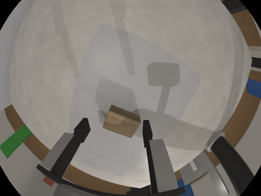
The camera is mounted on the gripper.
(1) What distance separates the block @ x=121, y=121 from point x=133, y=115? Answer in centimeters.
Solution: roughly 2.6 cm
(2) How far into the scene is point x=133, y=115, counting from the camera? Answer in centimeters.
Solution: roughly 16.4 cm
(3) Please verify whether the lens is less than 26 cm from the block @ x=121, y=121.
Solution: yes
